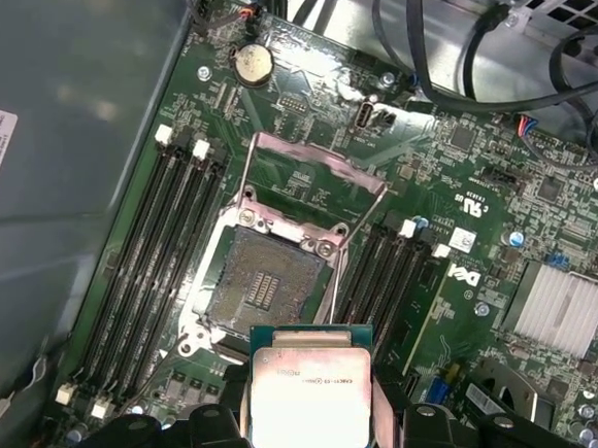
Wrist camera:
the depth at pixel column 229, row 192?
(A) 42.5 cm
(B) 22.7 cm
(B) 22.7 cm
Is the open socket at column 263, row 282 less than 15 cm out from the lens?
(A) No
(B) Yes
(A) No
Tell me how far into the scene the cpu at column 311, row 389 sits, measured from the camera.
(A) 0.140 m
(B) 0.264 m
(A) 0.140 m
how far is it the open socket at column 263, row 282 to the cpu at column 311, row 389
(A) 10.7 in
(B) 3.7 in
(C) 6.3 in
(B) 3.7 in
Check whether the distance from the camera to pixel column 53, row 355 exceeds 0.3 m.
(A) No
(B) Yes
(A) No
